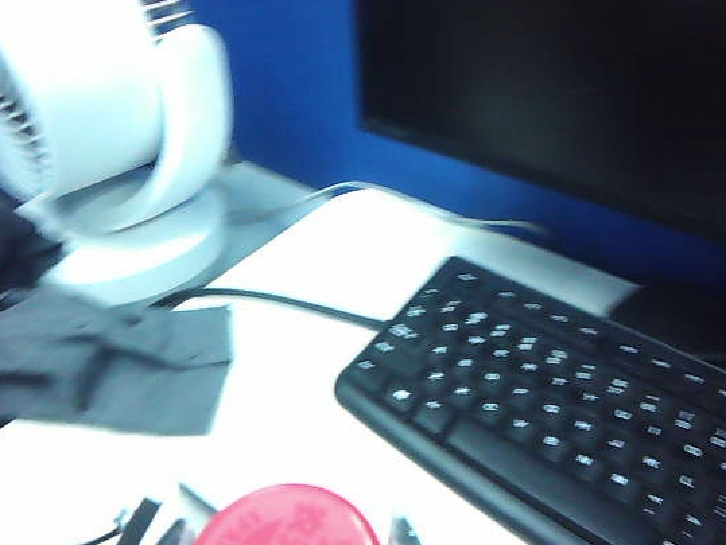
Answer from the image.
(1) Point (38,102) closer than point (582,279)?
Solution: yes
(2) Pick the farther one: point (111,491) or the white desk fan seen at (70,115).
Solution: the white desk fan seen at (70,115)
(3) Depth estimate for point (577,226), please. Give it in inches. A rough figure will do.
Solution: 20in
